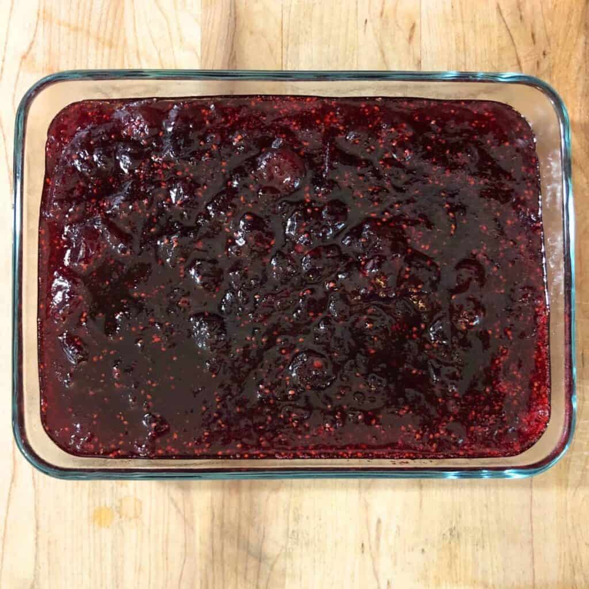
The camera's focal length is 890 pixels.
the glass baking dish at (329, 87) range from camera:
35cm
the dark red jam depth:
34cm
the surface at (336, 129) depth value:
35cm
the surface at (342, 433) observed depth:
35cm
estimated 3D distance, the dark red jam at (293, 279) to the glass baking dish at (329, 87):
8cm
